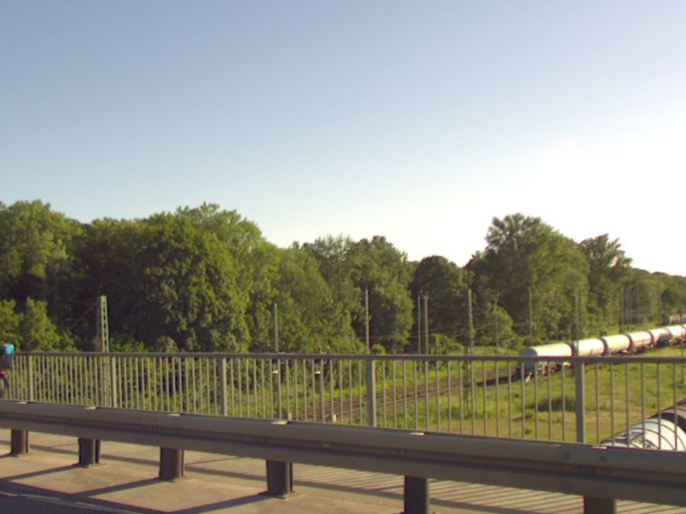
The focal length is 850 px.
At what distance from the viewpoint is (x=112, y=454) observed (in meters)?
9.45

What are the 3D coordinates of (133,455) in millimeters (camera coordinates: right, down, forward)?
(-2387, 2177, 9231)

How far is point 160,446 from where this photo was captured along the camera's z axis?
24.7ft

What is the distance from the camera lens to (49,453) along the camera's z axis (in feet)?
31.7

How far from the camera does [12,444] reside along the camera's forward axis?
9.27m

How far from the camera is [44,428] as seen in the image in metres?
8.57

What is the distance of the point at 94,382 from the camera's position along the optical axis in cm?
1279

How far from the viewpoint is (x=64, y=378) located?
1318cm

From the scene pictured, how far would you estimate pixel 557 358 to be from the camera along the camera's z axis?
869 cm

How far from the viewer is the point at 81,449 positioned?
32.6 feet
